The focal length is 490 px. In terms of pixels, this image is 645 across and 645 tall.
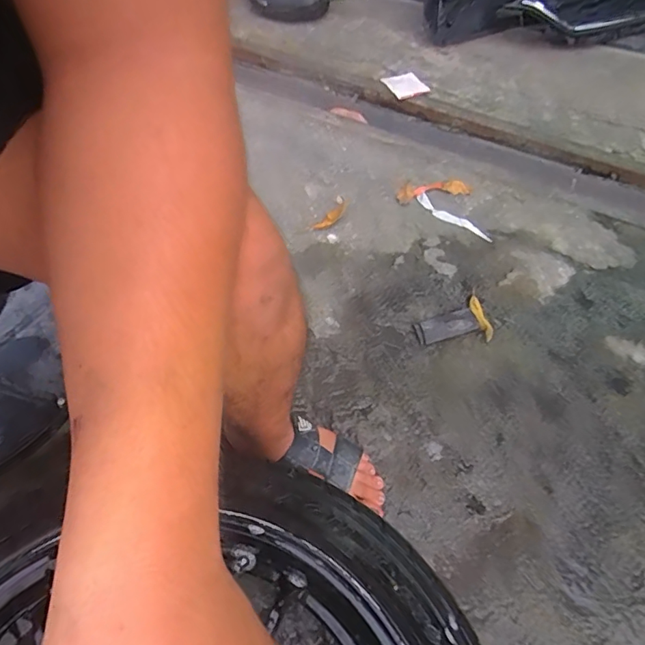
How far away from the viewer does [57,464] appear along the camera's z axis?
0.681 meters

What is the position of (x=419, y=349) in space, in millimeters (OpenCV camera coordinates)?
(172, 49, 857)

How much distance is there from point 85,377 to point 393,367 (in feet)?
2.262

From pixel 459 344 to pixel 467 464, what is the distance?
223 mm

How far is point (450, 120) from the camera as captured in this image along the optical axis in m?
1.373

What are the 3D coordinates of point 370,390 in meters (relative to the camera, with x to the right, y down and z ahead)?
(0.079, 0.113, 0.794)

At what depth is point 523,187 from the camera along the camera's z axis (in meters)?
1.181

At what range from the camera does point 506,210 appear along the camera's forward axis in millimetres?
1120

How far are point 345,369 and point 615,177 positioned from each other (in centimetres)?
100.8

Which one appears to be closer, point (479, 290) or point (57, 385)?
point (57, 385)

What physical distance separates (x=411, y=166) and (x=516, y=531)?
0.852 m

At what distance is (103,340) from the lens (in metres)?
0.175

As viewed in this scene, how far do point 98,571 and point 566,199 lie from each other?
1267mm

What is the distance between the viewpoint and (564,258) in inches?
40.40

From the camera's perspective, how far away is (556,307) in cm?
94.4

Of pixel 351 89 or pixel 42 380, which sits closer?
pixel 42 380

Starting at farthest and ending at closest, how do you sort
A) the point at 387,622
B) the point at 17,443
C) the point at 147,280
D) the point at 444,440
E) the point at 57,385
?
the point at 444,440 > the point at 57,385 > the point at 17,443 > the point at 387,622 > the point at 147,280

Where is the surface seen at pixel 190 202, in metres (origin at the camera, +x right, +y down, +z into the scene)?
(-0.054, -0.049, 0.201)

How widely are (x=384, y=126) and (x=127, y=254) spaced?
126.3cm

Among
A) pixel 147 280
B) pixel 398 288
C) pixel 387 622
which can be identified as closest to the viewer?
pixel 147 280

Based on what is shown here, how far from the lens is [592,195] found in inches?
47.20

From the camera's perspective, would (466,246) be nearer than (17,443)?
No

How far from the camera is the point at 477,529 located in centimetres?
67.8
